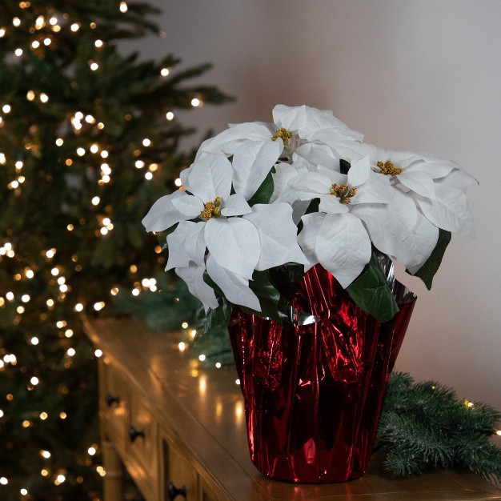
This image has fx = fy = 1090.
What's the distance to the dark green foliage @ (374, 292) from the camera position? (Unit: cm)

Measured from the camera, the dark green foliage @ (374, 292) is 88.3 cm away.

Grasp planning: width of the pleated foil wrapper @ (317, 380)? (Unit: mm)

The real-world width of the pleated foil wrapper @ (317, 380) is close to 134 mm.

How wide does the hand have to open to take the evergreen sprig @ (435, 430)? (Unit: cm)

For the evergreen sprig @ (435, 430), the width is 11.2 cm.

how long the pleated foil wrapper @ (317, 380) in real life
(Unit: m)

Lengthwise, the pleated foil wrapper @ (317, 380) comes in at around 0.208 m.

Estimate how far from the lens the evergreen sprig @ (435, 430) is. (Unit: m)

Along the camera's viewing axis, the evergreen sprig @ (435, 430) is 0.991 m out.

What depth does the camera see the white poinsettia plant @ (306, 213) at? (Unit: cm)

From the lens, the white poinsettia plant @ (306, 213) is about 89.9 cm away.

